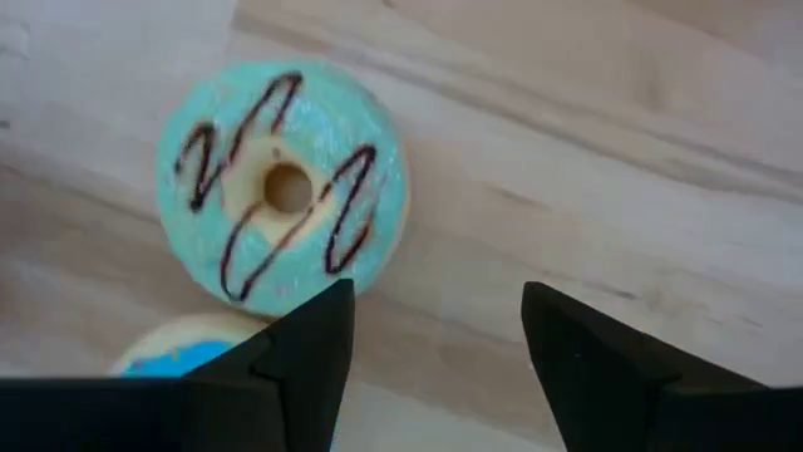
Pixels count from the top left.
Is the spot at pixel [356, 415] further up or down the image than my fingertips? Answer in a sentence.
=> In the image, the spot at pixel [356, 415] appears further down.
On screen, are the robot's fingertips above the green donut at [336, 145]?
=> No.
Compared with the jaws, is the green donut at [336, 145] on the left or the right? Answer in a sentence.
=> To reach the green donut at [336, 145], the hand has to go left.
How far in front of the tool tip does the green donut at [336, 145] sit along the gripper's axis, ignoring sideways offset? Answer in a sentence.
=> In the pointing direction, the distance still to close between the jaws and the green donut at [336, 145] is 2.8 cm.
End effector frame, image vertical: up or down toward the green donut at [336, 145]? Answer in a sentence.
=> The gripper, to aim squarely at the green donut at [336, 145], must move in the image up.
